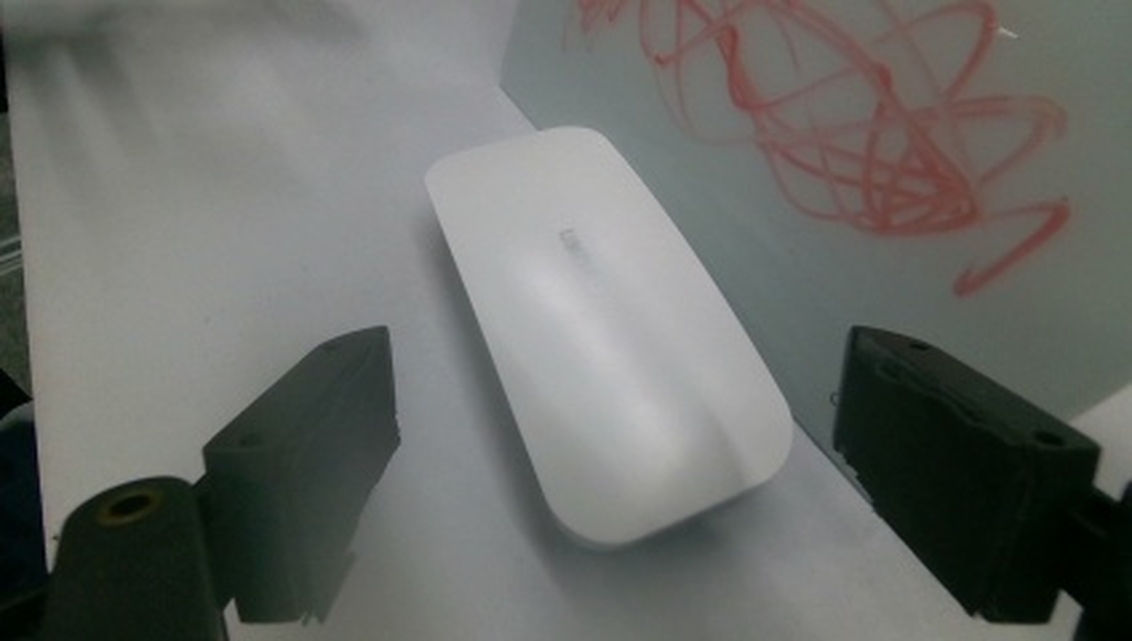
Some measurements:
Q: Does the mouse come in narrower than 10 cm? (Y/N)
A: Y.
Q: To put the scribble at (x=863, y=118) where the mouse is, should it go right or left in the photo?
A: Left.
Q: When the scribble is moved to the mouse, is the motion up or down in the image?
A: Down.
